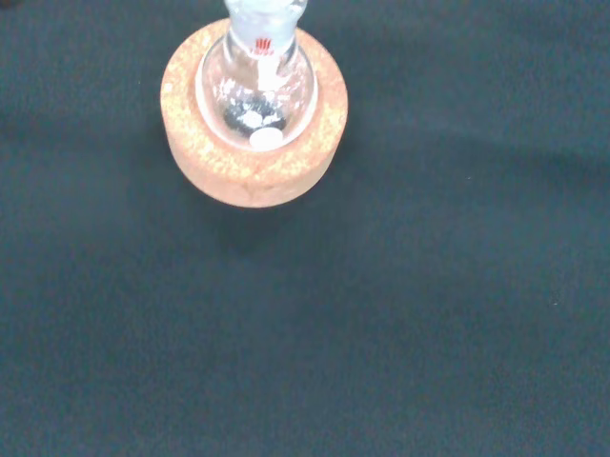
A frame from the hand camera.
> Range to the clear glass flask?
Measured from the camera, the clear glass flask is 0.225m away.
